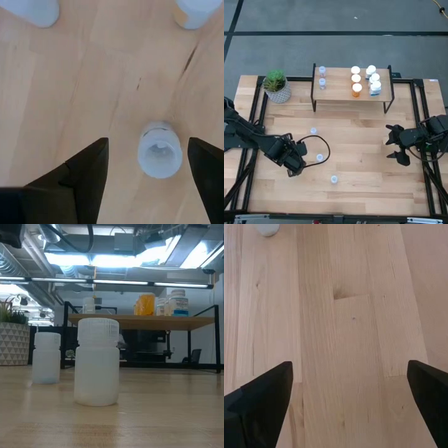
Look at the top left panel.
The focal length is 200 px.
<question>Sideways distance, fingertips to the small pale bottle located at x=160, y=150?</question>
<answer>Right 0.012m.</answer>
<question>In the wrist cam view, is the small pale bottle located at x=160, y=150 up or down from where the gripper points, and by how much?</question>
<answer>Down 0.017m.</answer>
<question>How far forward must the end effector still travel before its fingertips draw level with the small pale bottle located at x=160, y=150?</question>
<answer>~0.028m.</answer>
